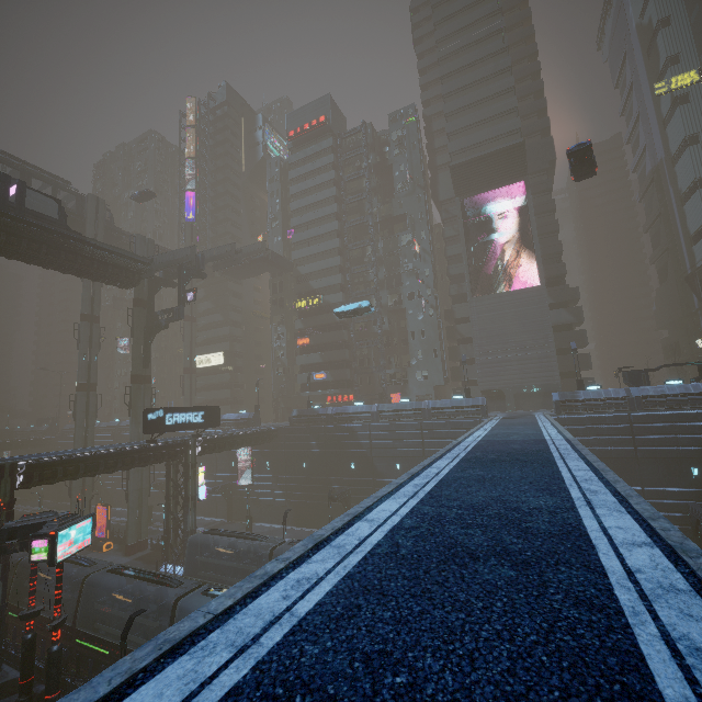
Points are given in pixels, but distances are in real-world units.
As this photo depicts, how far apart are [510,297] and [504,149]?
61.8 ft

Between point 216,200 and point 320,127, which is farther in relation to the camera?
point 216,200

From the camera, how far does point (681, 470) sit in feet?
91.9

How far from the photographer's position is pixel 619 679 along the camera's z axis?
8.02 ft

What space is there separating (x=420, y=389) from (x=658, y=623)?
4822cm

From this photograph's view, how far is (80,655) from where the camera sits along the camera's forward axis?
812 inches

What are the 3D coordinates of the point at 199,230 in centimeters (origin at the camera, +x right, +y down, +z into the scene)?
(-3049, -2410, 7044)

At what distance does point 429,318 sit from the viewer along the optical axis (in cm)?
5109

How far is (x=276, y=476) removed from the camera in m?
44.7

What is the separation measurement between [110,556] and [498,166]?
64.9 meters

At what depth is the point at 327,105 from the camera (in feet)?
197

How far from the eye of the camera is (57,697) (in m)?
16.0

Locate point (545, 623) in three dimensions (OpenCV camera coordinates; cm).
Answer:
(171, 240, 309)

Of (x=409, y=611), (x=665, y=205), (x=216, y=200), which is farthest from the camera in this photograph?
(x=216, y=200)

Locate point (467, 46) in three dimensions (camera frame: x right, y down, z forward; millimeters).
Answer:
(16152, -42086, 48531)

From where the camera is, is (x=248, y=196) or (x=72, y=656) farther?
(x=248, y=196)

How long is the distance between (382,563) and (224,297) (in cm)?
7008

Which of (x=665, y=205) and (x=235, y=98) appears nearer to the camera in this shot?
(x=665, y=205)

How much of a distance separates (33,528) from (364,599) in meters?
22.5

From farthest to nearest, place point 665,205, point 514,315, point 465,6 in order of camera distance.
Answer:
1. point 665,205
2. point 465,6
3. point 514,315

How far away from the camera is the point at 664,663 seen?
2564 mm

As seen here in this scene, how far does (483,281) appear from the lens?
6525 centimetres

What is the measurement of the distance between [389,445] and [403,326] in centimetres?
2419
